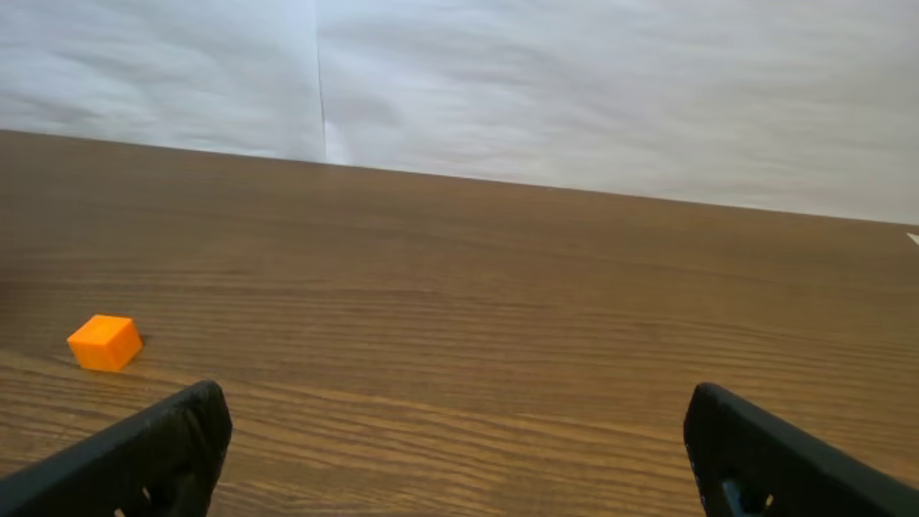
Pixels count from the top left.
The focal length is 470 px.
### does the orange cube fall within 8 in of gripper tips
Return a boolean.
false

